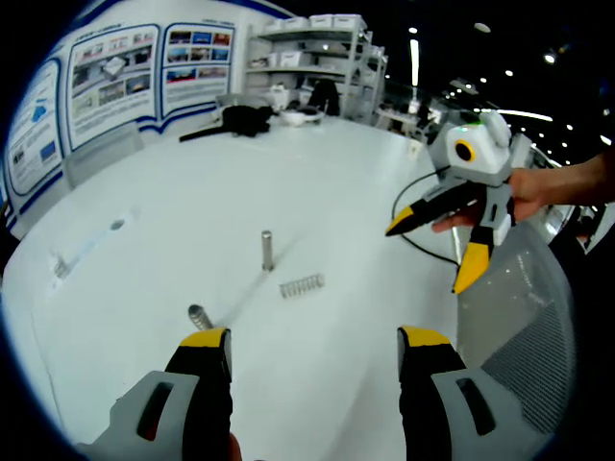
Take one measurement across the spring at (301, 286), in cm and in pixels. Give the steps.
True size ≈ 5.6 cm
Edges: (280, 292), (324, 280)
Apparent size = √((324 - 280)² + (292 - 280)²) = 46 px
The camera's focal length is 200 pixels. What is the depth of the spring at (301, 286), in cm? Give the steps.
Distance = focal length · true size / apparent size = 200 · 5.6 / 46 = 24.3 cm
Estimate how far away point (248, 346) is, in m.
0.18
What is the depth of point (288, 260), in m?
0.27
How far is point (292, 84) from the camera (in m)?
2.65
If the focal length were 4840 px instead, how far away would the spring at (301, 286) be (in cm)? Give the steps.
Distance = focal length · true size / apparent size = 4840 · 5.6 / 46 = 589.2 cm
